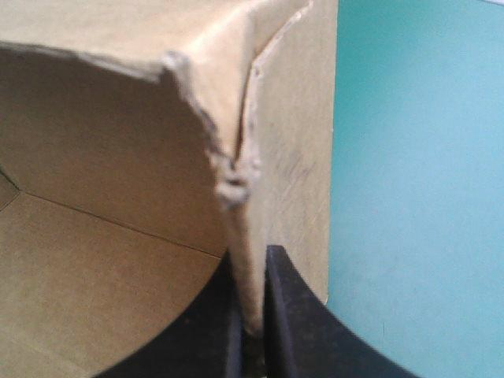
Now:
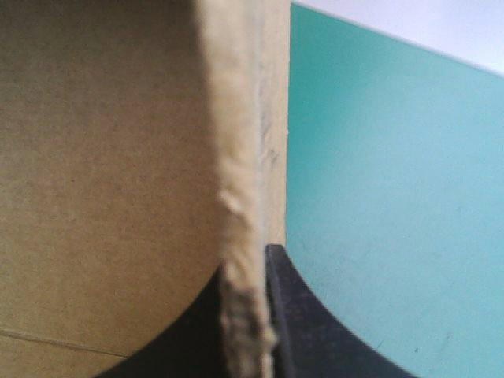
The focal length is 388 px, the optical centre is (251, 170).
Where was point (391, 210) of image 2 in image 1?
[424, 203]
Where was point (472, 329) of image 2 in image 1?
out of view
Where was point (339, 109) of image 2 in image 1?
[349, 61]
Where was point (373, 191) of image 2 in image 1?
[397, 175]
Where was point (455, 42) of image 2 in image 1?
out of view
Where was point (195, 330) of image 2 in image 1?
on the gripper
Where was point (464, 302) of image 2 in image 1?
out of view
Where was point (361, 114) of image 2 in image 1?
[381, 67]
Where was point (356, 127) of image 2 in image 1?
[372, 85]
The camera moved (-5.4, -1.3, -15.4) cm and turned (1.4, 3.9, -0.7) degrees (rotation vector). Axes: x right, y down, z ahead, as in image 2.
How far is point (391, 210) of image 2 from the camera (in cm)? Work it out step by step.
In image 1: (424, 203)
Lens distortion: small
With the camera's turn undone = (424, 203) rotated by (-1.4, -3.9, 0.7) degrees = (393, 213)
Parallax in y = 213 - 210 = 3 px, too small to triangulate
Depth by eye: about 49.8 cm
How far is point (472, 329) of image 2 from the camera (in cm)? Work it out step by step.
In image 1: out of view, so can't triangulate
Depth by eye: about 42.4 cm
